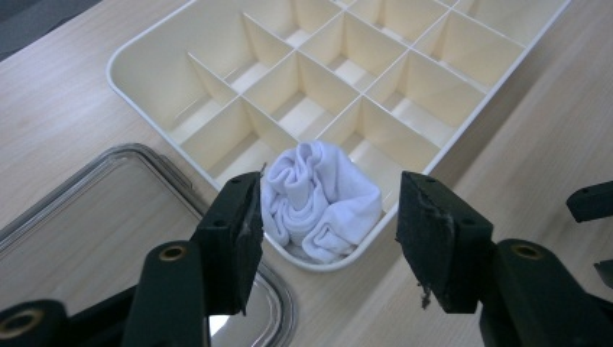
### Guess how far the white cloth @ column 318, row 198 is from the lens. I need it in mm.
179 millimetres

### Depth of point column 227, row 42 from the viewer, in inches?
10.4 inches

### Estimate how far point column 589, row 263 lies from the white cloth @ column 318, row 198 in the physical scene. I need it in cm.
20.2 centimetres

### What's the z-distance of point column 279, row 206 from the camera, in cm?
18.4 centimetres

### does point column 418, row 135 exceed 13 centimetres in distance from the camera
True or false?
True

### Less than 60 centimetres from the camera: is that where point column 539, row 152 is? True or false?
True

